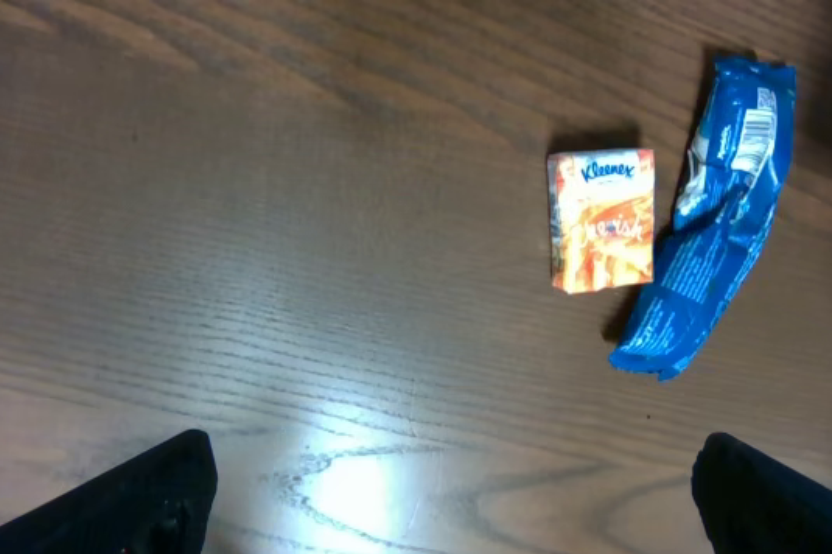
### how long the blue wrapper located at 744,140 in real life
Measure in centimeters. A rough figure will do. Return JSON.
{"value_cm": 19}

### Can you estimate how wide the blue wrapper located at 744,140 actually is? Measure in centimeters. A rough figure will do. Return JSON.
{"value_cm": 5}

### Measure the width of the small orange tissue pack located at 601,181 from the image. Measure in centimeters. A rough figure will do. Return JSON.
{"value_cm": 6}

